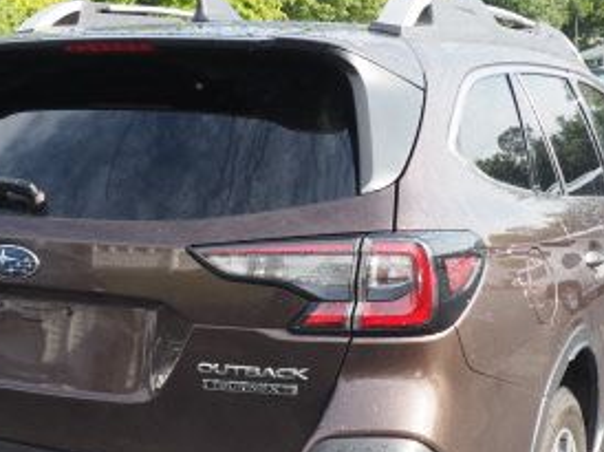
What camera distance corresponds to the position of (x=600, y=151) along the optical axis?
14.4 feet

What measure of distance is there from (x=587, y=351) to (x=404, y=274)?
47.3 inches

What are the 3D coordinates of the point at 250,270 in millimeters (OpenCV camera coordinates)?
(-109, 93, 2621)

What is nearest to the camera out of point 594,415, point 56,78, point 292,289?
point 292,289

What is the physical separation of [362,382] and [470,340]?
0.31 metres

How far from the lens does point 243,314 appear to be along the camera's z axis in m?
2.62

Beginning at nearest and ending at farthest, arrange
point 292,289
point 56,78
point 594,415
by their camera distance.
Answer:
1. point 292,289
2. point 56,78
3. point 594,415

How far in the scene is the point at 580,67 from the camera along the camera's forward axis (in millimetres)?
4657

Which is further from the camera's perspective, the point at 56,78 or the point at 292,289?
the point at 56,78

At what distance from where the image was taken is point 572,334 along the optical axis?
3422mm

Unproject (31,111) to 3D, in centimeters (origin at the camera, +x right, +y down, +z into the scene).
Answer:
(-67, -28, 309)

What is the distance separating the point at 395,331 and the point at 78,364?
2.39 feet

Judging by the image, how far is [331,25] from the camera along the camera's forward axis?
11.2 feet

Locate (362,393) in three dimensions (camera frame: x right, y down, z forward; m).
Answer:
(0.13, 0.35, 2.60)

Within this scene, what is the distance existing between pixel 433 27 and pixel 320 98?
0.75m

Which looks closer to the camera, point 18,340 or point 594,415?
point 18,340

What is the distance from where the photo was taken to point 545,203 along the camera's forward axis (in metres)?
3.49

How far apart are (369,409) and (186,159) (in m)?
0.70

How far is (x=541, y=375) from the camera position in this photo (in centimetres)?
314

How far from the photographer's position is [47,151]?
117 inches

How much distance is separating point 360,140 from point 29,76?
93cm

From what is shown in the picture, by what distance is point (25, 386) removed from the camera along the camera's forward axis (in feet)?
9.33
